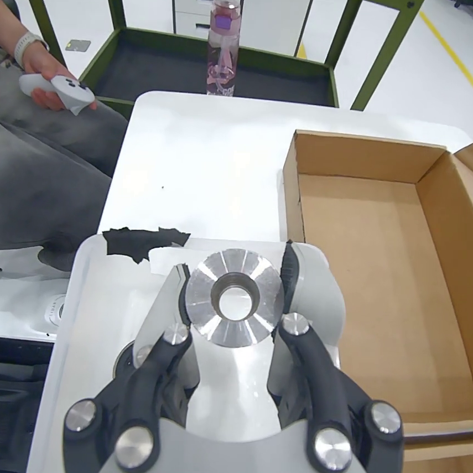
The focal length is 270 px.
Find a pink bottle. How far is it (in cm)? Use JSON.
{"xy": [223, 44], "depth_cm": 59.1}
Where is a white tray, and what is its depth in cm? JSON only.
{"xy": [83, 295], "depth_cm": 19.8}
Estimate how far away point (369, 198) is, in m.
0.367
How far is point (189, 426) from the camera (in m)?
0.242
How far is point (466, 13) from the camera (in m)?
2.542
